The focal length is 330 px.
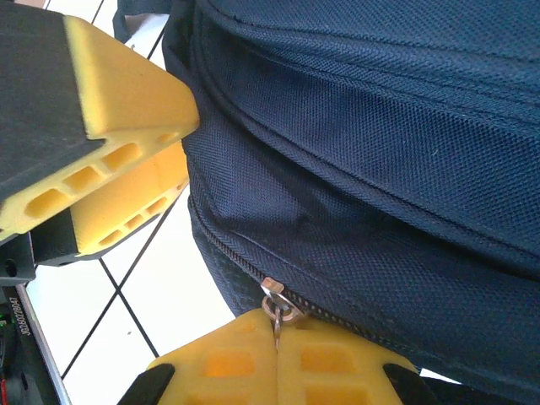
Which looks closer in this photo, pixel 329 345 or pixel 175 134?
pixel 329 345

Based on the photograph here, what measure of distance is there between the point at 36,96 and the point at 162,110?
30 millimetres

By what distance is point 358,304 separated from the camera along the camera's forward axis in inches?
2.81

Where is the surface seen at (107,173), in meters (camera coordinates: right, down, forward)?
(-0.044, -0.009, 0.089)

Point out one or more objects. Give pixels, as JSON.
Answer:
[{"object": "large navy fabric backpack", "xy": [380, 169]}]

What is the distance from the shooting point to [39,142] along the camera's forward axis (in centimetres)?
7.2

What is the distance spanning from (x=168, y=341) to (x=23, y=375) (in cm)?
16.9

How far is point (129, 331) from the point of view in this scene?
228mm

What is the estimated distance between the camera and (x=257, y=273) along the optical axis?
84 millimetres

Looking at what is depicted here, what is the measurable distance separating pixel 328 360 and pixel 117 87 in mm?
81

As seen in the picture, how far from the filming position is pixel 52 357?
0.900 feet

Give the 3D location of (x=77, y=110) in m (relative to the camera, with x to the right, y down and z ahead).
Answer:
(-0.045, -0.022, 0.077)

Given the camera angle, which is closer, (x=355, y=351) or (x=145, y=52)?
(x=355, y=351)

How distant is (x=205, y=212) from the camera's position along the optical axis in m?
0.10

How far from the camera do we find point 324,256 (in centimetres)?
7.9

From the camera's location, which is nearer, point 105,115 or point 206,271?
point 105,115

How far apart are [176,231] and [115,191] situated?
84 mm

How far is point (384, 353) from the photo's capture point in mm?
66
